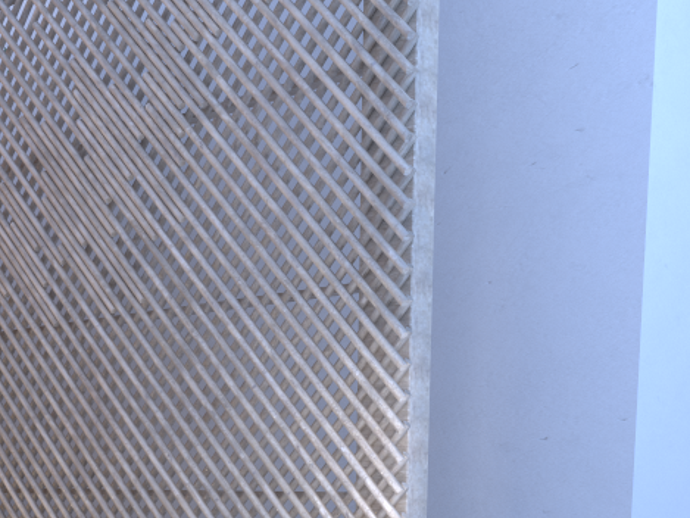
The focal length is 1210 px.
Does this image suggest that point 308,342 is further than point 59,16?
No

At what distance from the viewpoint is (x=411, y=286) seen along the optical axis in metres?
4.65

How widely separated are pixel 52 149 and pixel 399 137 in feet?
6.38

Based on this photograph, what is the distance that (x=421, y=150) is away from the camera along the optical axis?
4.76 meters

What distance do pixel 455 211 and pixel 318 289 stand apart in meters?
1.18

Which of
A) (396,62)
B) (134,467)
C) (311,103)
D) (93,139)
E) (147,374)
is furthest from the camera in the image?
(134,467)

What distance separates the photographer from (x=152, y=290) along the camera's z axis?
551 centimetres

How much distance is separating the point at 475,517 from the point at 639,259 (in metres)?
1.28

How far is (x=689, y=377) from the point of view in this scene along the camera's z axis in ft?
17.2

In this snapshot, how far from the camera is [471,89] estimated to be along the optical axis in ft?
19.1

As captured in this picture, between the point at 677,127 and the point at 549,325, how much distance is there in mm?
868

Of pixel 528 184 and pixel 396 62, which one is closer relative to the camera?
pixel 396 62

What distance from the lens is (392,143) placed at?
15.7ft

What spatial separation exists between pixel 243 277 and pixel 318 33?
36.5 inches

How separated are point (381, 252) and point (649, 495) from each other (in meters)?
1.48

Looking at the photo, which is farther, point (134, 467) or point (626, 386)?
point (134, 467)

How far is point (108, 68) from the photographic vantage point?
18.9 feet

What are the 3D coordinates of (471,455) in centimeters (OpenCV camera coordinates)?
(57, 86, 551)

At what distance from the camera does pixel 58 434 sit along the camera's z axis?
5741 mm

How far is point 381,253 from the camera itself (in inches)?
187

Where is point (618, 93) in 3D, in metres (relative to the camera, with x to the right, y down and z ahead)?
(1.05, -0.58, 5.27)

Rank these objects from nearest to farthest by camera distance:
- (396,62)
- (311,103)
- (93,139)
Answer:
(396,62) → (311,103) → (93,139)

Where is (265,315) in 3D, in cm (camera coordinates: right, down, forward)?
(-31, 22, 497)
